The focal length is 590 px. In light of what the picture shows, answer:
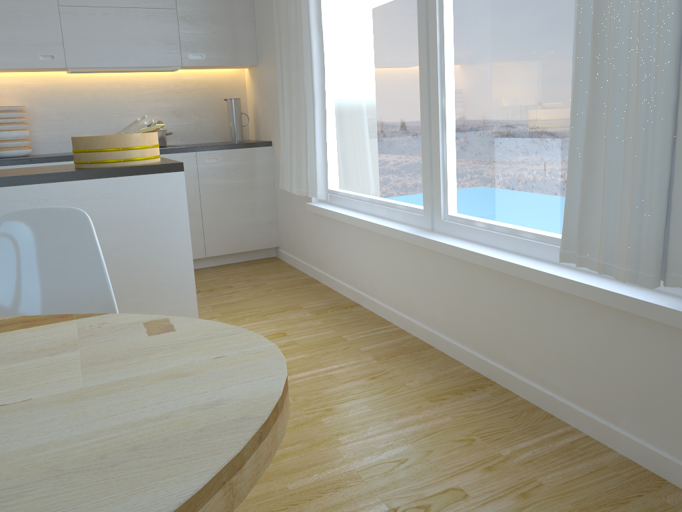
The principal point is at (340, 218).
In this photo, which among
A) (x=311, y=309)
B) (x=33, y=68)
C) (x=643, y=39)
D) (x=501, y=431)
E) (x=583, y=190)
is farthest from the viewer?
(x=33, y=68)

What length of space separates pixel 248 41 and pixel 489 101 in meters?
2.78

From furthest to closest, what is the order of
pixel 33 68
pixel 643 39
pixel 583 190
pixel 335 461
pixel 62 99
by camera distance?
pixel 62 99 > pixel 33 68 > pixel 335 461 > pixel 583 190 > pixel 643 39

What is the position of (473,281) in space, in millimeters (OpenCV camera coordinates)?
(563, 263, 2496)

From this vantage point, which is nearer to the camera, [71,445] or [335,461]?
[71,445]

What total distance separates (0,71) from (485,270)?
143 inches

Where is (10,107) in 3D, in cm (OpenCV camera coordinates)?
(-231, -78, 412)

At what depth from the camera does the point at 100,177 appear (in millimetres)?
2471

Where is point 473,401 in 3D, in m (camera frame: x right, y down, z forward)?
(0.51, 0.71, 2.28)

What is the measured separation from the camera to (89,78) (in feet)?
15.0

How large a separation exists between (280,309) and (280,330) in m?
0.35

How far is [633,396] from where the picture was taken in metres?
1.83

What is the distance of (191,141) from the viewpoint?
4.95 metres

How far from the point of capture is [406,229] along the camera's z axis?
293 centimetres

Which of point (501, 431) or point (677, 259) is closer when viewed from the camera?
point (677, 259)

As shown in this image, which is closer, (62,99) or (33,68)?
(33,68)

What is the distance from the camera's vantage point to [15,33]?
3.98m

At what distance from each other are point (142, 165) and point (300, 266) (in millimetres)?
1966

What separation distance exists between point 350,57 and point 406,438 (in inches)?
87.7

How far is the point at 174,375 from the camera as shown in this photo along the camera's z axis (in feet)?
3.04

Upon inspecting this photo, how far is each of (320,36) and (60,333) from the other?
2746 mm

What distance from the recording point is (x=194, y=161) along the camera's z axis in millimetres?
4404

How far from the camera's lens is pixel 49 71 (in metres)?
4.33
